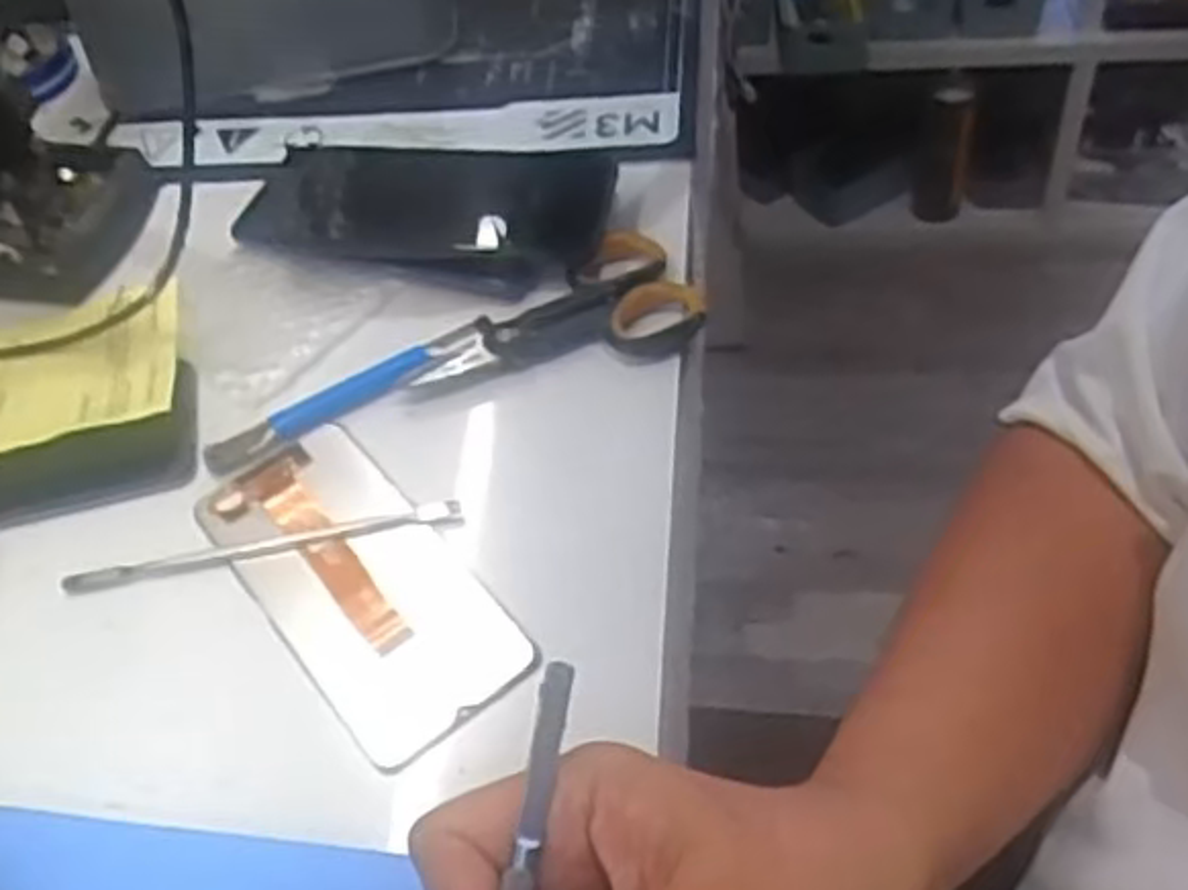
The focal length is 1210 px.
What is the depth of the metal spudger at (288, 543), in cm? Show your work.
Edge pixels: (60, 586), (462, 510)
Real span ≈ 16.6 cm
Apparent span = sqrt((462 - 60)^2 + (586 - 510)^2) = 409 px
Depth = focal length * real span / apparent span = 1210 * 16.6 / 409 = 49.1 cm
